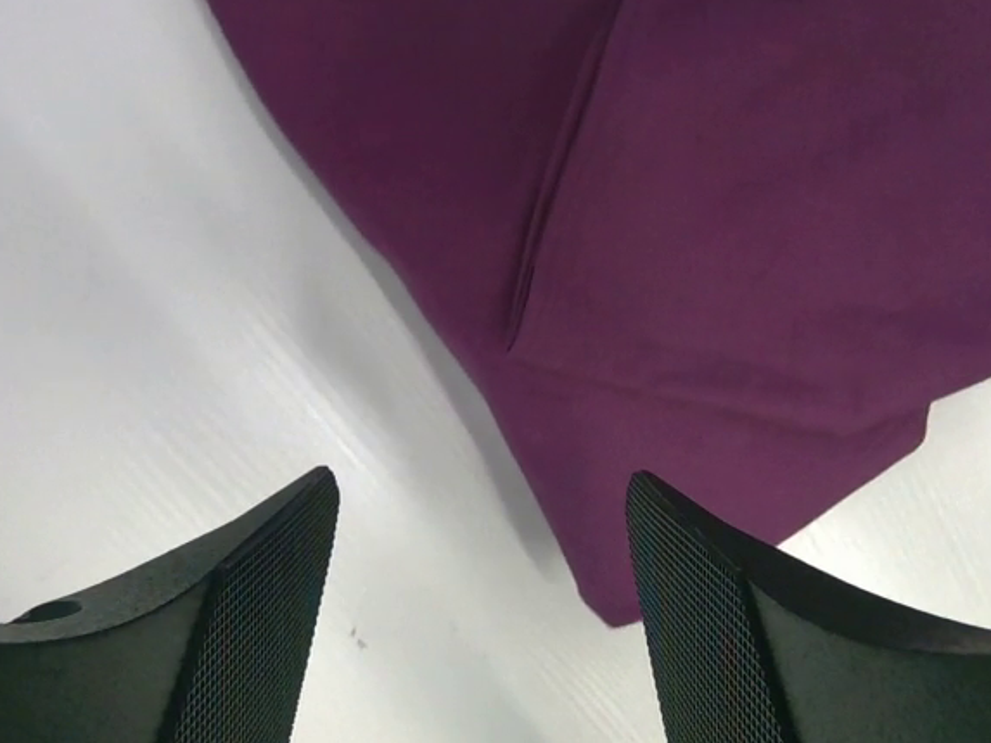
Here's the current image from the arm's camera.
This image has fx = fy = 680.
I want to know the distance between the gripper fingertips and the cloth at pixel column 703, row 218. Use cm. Format: JSON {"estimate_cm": 13.8}
